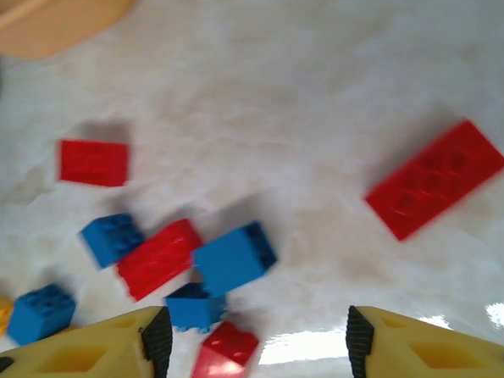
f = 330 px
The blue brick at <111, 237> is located 17cm from the end effector's fingertips.
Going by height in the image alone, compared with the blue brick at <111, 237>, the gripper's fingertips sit lower.
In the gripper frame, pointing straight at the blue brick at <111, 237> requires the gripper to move down.
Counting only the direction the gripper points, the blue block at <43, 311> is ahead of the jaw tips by 12cm.
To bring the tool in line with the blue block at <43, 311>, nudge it left.
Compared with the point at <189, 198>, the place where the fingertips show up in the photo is lower.
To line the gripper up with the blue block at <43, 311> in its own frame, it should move 17cm to the left and 12cm down.
